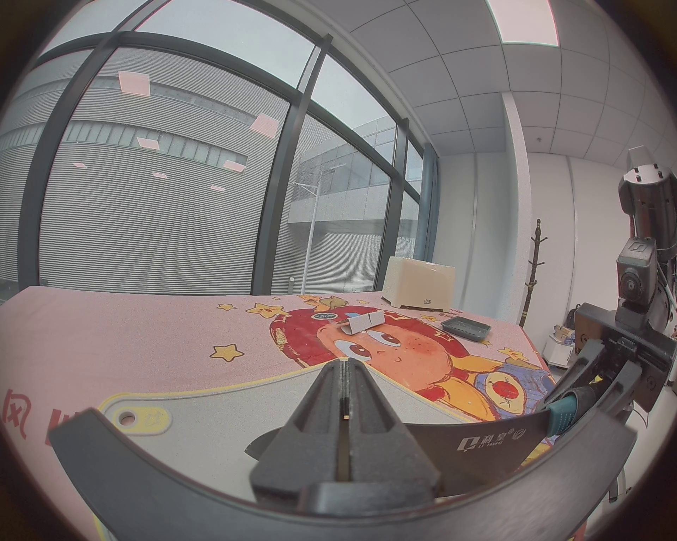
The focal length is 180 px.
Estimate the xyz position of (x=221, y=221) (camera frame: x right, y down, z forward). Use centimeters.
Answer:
(-68.3, -28.3, 95.3)

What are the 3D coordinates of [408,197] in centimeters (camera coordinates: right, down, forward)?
(101.9, -105.1, 248.4)

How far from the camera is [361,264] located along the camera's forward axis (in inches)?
74.92

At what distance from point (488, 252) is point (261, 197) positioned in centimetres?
279.7

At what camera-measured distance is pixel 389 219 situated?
211.2 centimetres

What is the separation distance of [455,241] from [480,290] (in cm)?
80.2

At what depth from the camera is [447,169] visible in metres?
2.540

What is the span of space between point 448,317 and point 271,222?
0.992 m

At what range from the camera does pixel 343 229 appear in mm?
1622

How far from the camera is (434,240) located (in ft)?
8.777

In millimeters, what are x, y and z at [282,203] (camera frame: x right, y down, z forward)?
(-337, -400, 1052)

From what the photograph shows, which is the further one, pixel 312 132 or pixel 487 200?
pixel 487 200

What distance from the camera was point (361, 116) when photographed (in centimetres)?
157.3

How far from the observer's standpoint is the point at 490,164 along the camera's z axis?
2053 mm

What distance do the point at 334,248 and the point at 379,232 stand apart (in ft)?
2.398

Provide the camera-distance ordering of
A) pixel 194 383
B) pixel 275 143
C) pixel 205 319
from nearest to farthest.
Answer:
pixel 194 383 → pixel 205 319 → pixel 275 143

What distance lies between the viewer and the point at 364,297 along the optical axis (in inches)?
24.50

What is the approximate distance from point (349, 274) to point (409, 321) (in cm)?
135.8

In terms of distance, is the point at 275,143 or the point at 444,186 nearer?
the point at 275,143

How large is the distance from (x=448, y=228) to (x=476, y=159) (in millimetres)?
1252

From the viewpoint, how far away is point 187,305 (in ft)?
0.876

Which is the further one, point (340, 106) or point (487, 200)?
point (487, 200)

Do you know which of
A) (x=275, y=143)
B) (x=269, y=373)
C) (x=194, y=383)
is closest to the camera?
(x=194, y=383)
